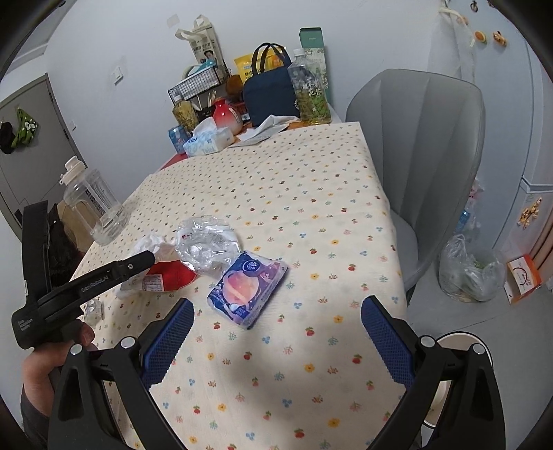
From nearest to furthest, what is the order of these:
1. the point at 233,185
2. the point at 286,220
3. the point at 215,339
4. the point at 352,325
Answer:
1. the point at 352,325
2. the point at 215,339
3. the point at 286,220
4. the point at 233,185

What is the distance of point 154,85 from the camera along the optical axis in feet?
2.555

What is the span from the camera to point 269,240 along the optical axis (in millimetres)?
255

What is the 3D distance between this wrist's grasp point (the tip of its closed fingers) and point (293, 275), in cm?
8.3

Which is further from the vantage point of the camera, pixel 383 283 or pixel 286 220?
pixel 286 220

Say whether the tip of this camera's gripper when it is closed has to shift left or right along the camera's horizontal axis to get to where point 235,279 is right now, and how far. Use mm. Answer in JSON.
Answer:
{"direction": "left", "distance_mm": 42}

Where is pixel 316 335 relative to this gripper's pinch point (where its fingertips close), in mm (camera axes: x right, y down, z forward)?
(32, 44, 32)

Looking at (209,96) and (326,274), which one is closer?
(326,274)

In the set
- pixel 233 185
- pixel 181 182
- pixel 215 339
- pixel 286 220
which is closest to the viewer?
pixel 215 339

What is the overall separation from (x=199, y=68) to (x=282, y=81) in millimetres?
460

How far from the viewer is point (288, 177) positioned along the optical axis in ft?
1.141

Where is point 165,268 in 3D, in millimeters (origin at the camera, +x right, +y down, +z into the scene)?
(-145, 41, 249)

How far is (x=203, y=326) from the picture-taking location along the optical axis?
0.634 feet

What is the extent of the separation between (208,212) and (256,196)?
0.085 m

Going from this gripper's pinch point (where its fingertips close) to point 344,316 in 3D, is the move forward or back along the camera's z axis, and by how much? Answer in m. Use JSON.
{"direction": "forward", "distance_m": 0.036}

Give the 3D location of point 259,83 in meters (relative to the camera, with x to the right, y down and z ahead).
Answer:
(-0.053, -0.475, 0.529)

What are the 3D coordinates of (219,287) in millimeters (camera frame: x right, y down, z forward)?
(-56, 49, 201)

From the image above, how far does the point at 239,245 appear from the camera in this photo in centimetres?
24.8

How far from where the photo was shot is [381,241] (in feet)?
0.687

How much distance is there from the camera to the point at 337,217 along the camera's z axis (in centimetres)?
25.1

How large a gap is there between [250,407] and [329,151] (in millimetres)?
418

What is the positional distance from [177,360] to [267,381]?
9.6 centimetres

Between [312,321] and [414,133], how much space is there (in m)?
0.587

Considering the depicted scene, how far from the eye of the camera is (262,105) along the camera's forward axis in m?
0.573

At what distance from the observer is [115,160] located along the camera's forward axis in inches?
44.55

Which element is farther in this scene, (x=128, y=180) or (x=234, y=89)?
(x=128, y=180)

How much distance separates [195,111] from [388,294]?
937mm
